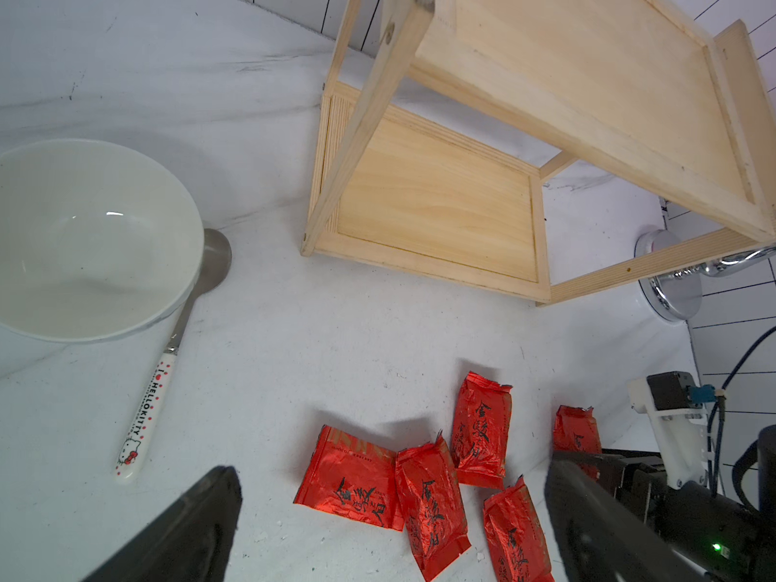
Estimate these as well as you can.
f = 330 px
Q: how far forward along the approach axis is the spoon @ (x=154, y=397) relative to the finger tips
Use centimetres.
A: 11.3
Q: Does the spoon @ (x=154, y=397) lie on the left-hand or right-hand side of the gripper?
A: left
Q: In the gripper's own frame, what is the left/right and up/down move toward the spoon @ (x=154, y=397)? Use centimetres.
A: left: 16.2 and down: 8.0
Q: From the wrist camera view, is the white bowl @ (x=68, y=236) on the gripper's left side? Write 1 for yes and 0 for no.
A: 1
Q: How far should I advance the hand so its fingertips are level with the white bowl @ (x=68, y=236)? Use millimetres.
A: 160
